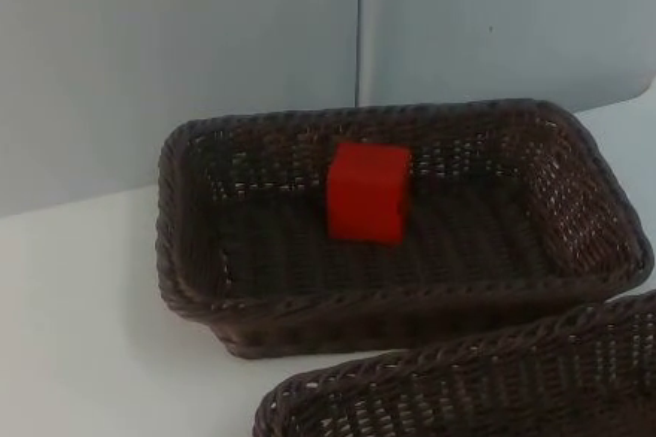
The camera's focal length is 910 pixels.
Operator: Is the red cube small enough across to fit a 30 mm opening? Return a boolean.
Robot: False
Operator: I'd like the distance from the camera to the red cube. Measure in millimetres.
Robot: 594 mm
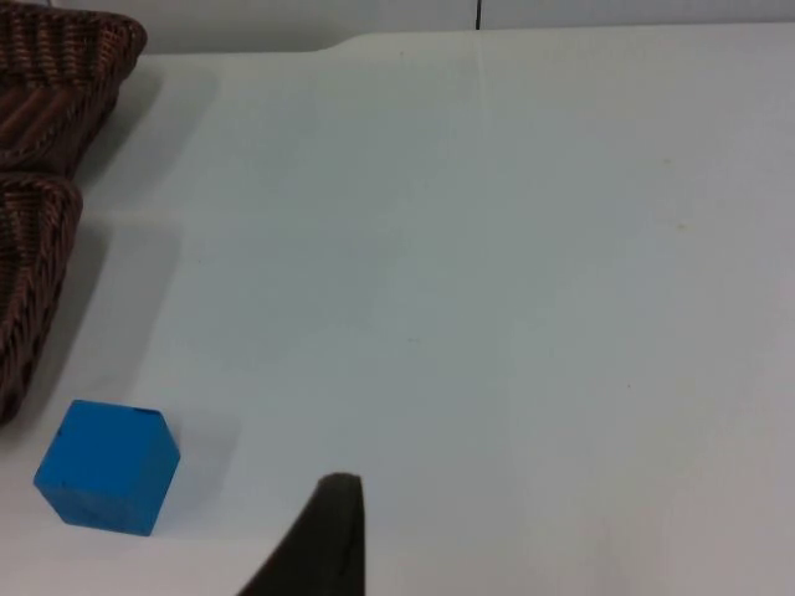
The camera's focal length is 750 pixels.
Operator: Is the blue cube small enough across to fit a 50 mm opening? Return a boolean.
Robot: False
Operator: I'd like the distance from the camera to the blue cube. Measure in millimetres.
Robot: 383 mm
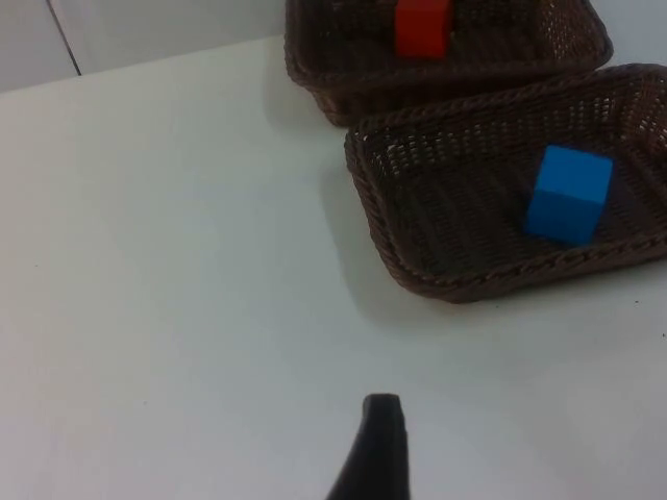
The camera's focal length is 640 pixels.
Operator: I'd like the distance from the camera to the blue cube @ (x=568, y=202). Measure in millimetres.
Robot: 468 mm
